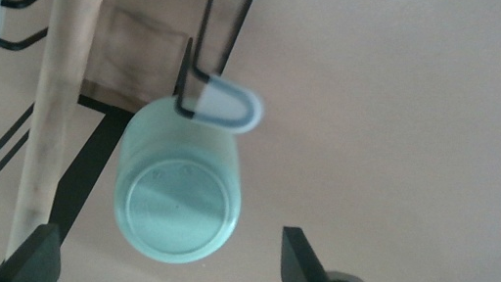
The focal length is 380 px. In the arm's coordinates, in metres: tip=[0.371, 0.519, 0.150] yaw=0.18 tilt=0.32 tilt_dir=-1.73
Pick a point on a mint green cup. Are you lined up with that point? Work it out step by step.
Mint green cup: at (176, 186)
Where the gripper would land: (178, 221)
Offset right in the image ≈ -0.001 m
Offset up in the image ≈ 0.017 m
Image right, in the arm's axes = (cos(yaw), sin(yaw)) = (cos(0.18), sin(0.18)) = (0.984, 0.179)
Image up, in the arm's axes = (-sin(yaw), cos(yaw)) = (-0.179, 0.984)
Move = offset right · image right + offset up · image up = -0.001 · (0.984, 0.179) + 0.017 · (-0.179, 0.984) = (-0.004, 0.017) m
New position = tip + move = (0.371, 0.519) + (-0.004, 0.017) = (0.367, 0.536) m
Length of the move = √((-0.004)² + 0.017²) = 0.017 m
Lined up (within 0.02 m)? 0.017 < 0.02, so yes
